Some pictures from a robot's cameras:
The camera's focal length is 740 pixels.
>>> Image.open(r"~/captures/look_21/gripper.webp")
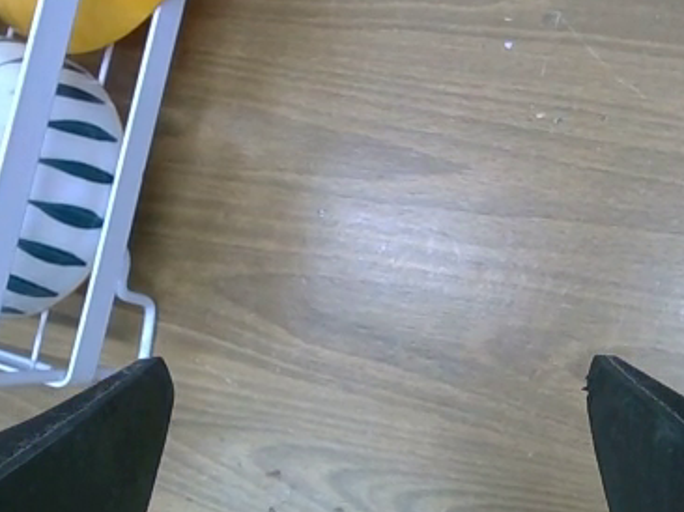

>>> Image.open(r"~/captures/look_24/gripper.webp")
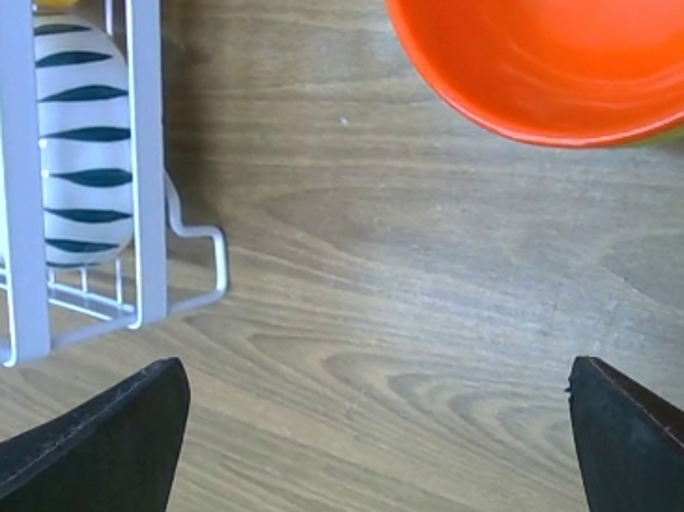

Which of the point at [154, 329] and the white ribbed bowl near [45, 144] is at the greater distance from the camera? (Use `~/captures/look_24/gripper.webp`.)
the point at [154, 329]

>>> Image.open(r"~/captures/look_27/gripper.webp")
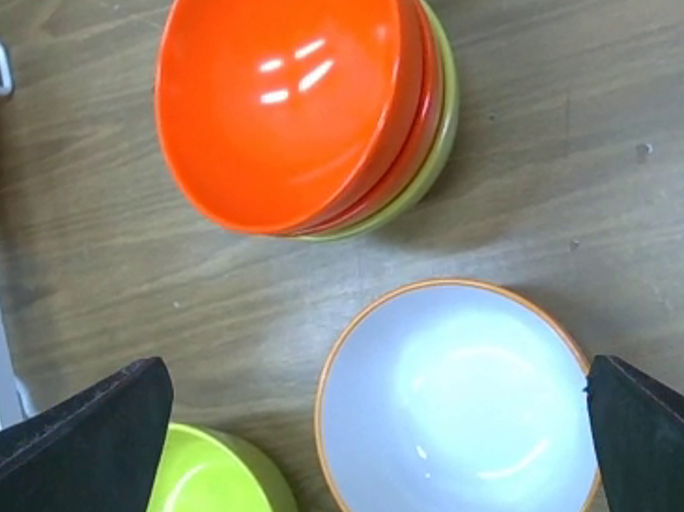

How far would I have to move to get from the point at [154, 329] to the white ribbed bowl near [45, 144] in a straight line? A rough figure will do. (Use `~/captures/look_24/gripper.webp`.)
approximately 14 cm

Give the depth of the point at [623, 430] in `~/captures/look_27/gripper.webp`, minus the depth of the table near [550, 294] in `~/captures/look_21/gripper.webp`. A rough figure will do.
-16 cm

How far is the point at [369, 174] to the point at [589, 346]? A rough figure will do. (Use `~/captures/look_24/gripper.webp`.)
approximately 11 cm

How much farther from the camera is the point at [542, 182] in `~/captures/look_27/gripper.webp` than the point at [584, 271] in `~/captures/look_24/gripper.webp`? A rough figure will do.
6 cm

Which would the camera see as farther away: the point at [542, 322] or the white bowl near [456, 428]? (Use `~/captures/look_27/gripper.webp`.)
the white bowl near [456, 428]

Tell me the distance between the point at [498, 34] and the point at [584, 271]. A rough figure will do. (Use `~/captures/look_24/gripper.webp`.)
approximately 9 cm

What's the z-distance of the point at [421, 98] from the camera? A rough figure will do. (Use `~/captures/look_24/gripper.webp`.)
approximately 28 cm

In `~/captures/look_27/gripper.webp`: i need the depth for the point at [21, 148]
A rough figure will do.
approximately 44 cm

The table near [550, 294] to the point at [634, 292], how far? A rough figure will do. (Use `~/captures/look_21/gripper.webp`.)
approximately 3 cm

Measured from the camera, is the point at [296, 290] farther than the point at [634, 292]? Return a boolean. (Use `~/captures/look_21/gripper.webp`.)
true

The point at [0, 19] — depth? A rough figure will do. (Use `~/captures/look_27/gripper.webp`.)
approximately 45 cm

